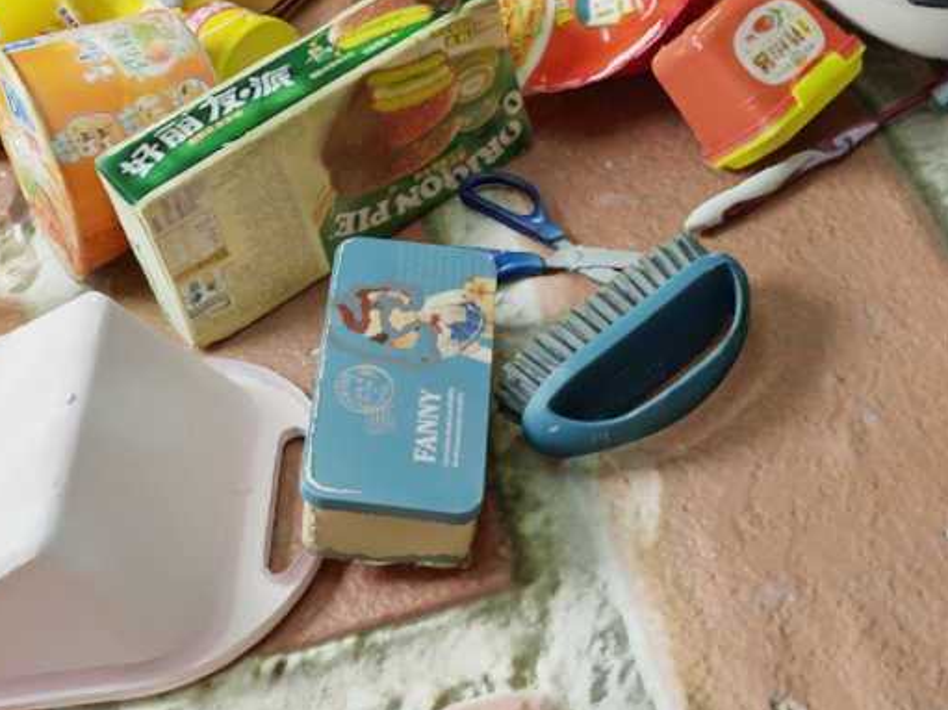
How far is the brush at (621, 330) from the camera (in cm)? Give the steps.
Opposite edges: (526, 440), (745, 273)
Actual size parallel to the image plane: about 13.4 cm
Size in pixels = sqrt((745 - 526)^2 + (440 - 273)^2) = 275 px
Focal length: about 1700 px
Distance = focal length * actual size / size in pixels = 1700 * 13.4 / 275 = 82.8 cm
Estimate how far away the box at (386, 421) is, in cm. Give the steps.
Opposite edges: (418, 243), (384, 564)
Actual size parallel to the image plane: about 15.8 cm
Size in pixels = sqrt((418 - 384)^2 + (564 - 243)^2) = 323 px
Distance = focal length * actual size / size in pixels = 1700 * 15.8 / 323 = 83.2 cm
